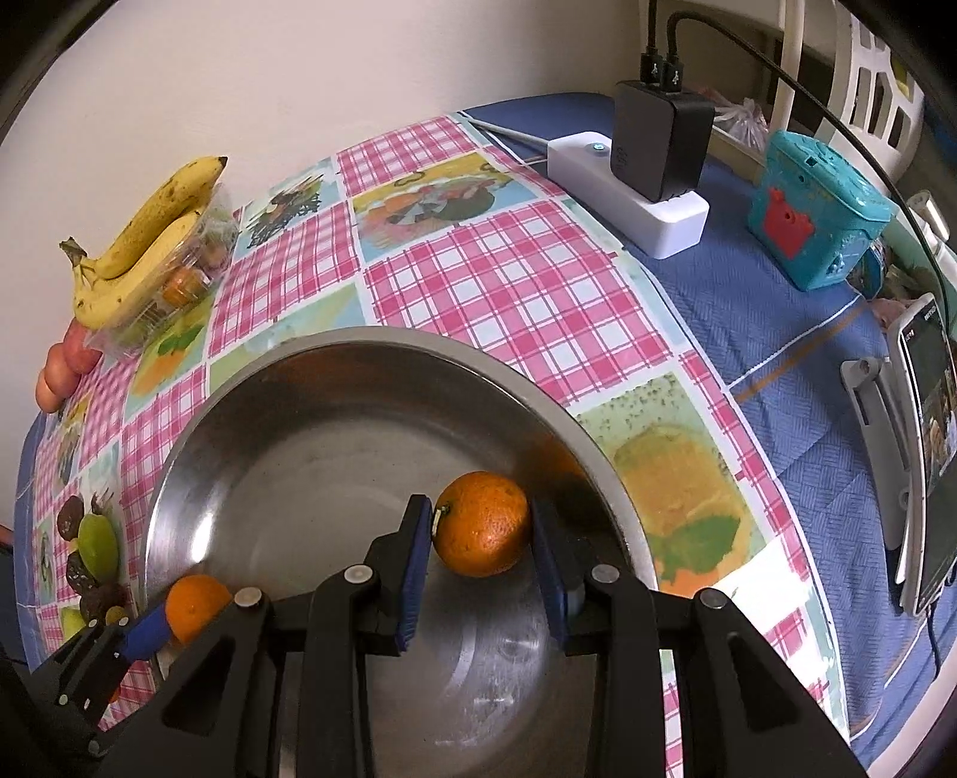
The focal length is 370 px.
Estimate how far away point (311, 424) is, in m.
0.16
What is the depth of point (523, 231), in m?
0.19
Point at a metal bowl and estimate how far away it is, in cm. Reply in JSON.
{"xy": [304, 460], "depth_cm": 16.2}
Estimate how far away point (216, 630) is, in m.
0.05
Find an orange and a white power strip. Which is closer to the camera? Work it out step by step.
Orange: at (483, 522), depth ≈ 10.1 cm
White power strip: at (666, 228), depth ≈ 16.3 cm
Compare the depths: 10.1 < 16.3
Closer: orange
